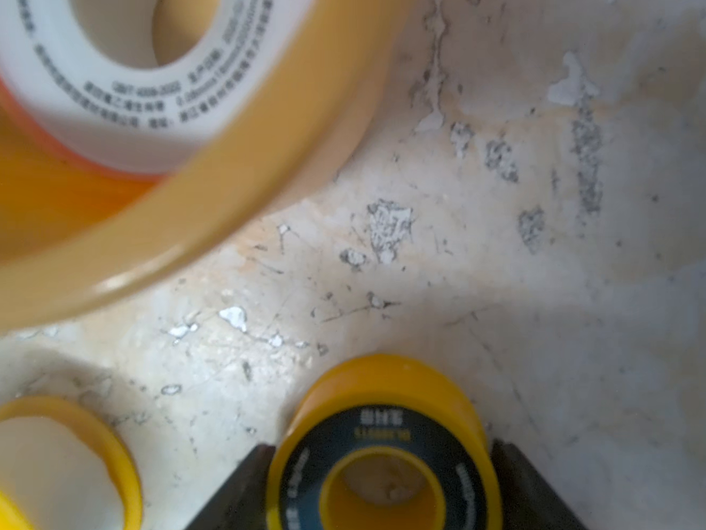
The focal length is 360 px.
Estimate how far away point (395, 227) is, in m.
0.093
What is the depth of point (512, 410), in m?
0.095
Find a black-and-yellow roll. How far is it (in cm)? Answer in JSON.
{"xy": [383, 491], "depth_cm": 9.7}
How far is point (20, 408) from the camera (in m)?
0.103
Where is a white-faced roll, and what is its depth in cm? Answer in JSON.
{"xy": [60, 10], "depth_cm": 6.6}
